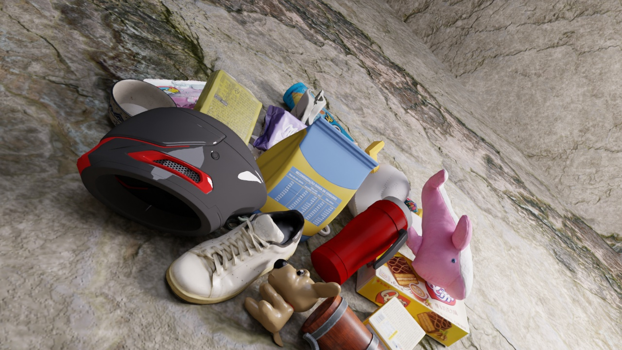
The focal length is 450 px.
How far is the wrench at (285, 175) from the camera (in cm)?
92.7
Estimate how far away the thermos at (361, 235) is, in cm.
81.9
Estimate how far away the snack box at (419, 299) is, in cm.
88.6
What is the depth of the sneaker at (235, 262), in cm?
67.2
